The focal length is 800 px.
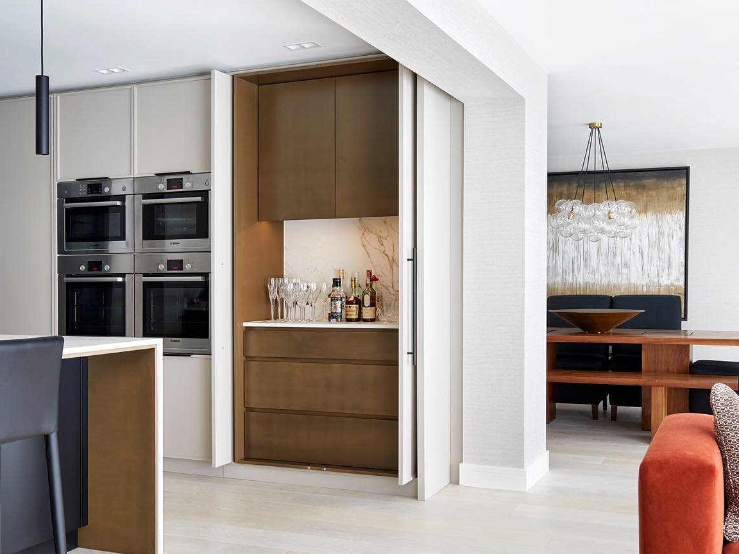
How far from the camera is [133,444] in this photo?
3.23 m

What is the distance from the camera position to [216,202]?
4.43 meters

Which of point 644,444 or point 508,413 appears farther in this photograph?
point 644,444

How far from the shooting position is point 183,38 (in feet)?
13.2

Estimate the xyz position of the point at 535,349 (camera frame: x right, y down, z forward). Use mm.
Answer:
(930, 408, 4473)

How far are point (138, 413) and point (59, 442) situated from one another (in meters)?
0.31

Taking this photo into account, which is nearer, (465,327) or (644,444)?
(465,327)

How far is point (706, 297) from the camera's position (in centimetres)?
728

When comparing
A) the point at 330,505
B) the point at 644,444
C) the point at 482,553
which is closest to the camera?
the point at 482,553

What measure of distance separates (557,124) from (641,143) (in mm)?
1173

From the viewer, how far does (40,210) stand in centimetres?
501

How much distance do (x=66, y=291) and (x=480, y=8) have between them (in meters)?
3.01

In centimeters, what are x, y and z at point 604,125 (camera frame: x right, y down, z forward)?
(188, -121, 636)

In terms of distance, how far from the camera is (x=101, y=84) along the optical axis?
4.89 metres

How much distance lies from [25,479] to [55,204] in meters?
2.42

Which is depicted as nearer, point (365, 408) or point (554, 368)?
point (365, 408)

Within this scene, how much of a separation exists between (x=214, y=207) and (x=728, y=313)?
5.01m

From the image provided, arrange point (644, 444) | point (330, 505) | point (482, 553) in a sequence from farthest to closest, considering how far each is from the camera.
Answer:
point (644, 444), point (330, 505), point (482, 553)

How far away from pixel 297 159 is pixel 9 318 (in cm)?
212

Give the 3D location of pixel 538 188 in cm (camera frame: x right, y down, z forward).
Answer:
(96, -50, 453)

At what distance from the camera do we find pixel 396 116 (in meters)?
4.36

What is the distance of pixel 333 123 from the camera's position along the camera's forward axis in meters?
4.49

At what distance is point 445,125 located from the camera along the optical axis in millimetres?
4381
